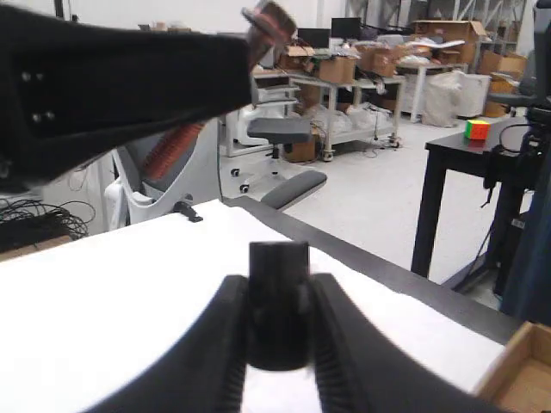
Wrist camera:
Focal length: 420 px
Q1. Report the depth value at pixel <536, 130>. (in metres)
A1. I'd say 1.153 m.

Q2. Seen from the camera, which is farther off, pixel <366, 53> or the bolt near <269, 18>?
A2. Pixel <366, 53>, by depth.

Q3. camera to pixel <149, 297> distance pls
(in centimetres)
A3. It's roughly 54.0 cm from the lens.

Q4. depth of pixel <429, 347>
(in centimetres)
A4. The depth is 46.8 cm.

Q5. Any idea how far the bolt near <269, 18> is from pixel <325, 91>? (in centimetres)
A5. approx 360.8 cm

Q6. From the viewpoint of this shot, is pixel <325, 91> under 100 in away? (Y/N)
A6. N

